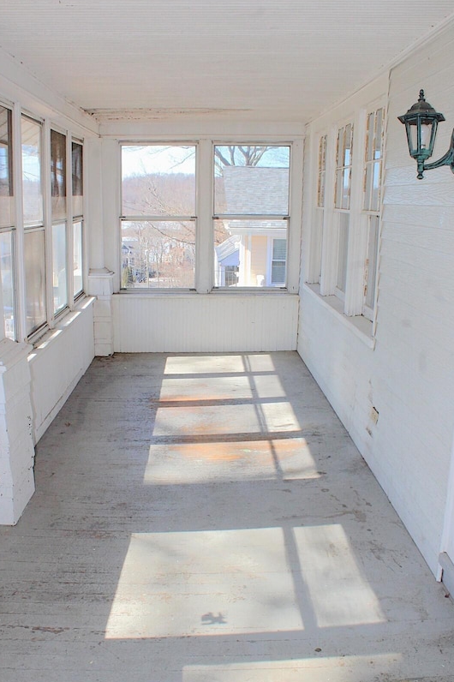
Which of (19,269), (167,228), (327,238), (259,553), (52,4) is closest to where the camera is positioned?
(52,4)

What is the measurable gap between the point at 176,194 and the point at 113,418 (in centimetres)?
332

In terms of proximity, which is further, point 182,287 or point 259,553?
point 182,287

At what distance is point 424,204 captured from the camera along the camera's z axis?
145 inches

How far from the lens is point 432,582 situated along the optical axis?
3345mm

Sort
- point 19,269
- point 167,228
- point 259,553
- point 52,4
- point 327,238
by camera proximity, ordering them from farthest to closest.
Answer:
point 167,228 > point 327,238 > point 19,269 > point 259,553 > point 52,4

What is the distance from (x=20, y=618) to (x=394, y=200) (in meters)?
3.17

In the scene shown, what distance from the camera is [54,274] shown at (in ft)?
20.0

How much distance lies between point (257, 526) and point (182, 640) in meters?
1.10

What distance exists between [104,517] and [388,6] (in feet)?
10.2

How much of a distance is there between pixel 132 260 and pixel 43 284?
2.68 meters

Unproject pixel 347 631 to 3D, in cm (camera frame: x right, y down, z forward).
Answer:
(53, 129, 296)

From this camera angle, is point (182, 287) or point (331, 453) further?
point (182, 287)

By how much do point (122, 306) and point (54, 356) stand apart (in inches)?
97.3

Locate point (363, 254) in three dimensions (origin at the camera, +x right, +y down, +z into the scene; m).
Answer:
(1.09, -0.70, 5.39)

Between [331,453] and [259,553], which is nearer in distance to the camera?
[259,553]

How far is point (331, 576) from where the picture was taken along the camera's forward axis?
3388 millimetres

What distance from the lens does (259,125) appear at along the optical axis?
772 centimetres

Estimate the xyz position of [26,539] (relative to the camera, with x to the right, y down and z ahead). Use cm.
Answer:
(-112, 111, 368)

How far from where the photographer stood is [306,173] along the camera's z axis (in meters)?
7.88

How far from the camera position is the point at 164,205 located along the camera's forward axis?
798 centimetres

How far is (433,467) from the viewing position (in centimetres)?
347

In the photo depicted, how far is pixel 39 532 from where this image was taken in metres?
3.76
